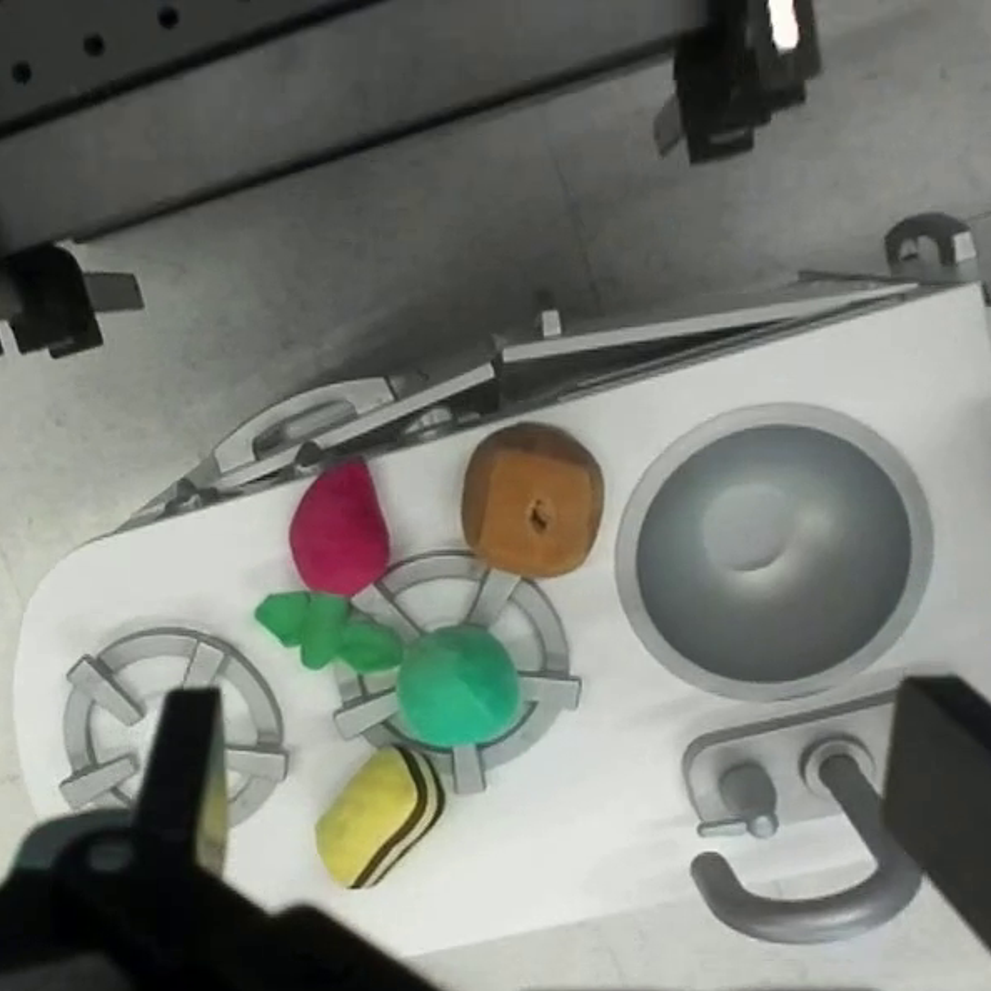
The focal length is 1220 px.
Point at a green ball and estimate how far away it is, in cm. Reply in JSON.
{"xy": [459, 684], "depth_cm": 63.6}
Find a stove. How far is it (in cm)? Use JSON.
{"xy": [569, 860], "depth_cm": 71.4}
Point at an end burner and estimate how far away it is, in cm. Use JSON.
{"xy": [109, 689], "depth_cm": 72.4}
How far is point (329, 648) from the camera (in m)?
0.67
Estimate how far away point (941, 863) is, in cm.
15.0
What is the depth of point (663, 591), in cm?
67.4
